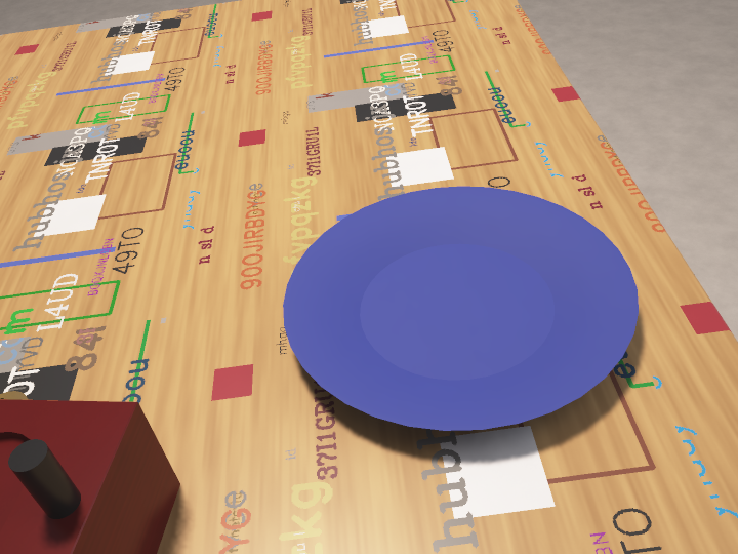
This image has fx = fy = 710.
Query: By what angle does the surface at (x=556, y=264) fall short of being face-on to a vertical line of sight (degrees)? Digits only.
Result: 23
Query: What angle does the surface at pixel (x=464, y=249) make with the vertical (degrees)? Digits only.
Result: 90
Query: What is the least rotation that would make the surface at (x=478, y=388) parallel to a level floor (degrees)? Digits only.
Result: 23
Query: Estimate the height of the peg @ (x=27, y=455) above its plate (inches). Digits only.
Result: 1
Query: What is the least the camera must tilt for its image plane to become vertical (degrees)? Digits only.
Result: 41
